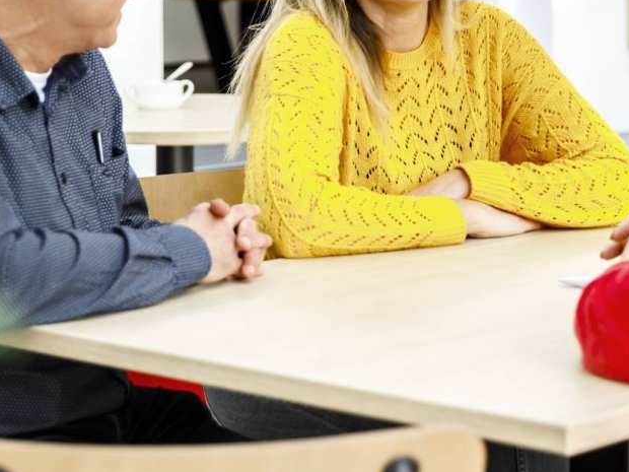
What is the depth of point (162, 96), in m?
4.05
